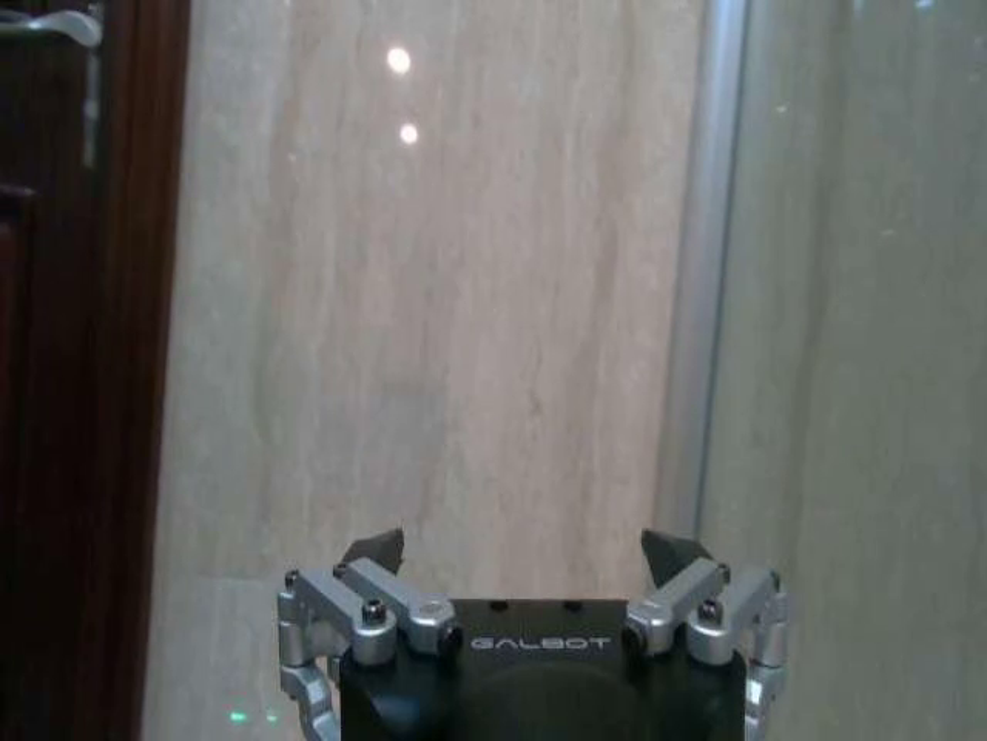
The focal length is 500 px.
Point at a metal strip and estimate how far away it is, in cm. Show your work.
Pixel: (720, 65)
Opposite edges: (679, 264), (722, 269)
Span in the image = √((722 − 679)² + (269 − 264)²) = 43 px
Actual span ≈ 4.3 cm
Distance = focal length × actual span / span in the image = 500 × 4.3 / 43 = 50.0 cm
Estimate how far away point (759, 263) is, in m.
0.535
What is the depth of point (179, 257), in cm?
47.1
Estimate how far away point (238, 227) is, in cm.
47.8
